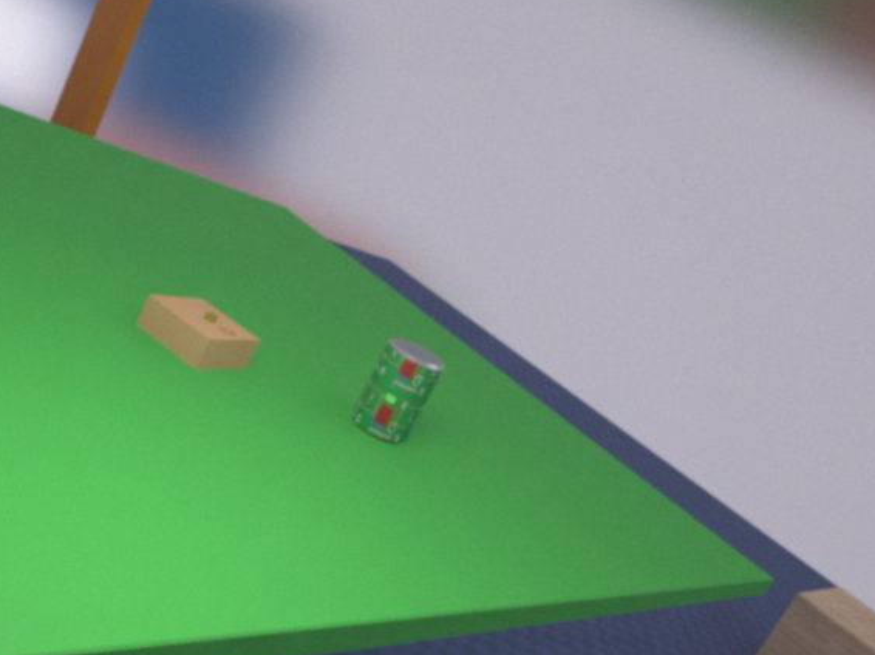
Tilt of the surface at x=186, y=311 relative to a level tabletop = 1 degree
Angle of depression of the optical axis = 11 degrees
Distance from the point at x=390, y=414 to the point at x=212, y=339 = 22.0 centimetres
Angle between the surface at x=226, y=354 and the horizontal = 90 degrees
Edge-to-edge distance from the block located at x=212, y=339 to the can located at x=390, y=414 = 13.6 centimetres
